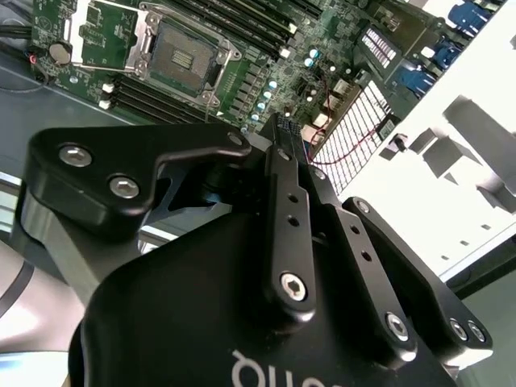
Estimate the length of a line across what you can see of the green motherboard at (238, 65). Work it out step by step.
True size ≈ 31.9 cm
Edges: (41, 65), (349, 65)
Apparent size = 349 − 41 = 308 px
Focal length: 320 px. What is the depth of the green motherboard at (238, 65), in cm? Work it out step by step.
Depth = focal length × true size ÷ apparent size = 320 × 31.9 ÷ 308 = 33.1 cm
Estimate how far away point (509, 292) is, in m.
1.651
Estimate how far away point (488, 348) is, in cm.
8.8
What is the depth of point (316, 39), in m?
0.303
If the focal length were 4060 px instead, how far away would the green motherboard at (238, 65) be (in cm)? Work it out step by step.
Depth = focal length × true size ÷ apparent size = 4060 × 31.9 ÷ 308 = 420.5 cm
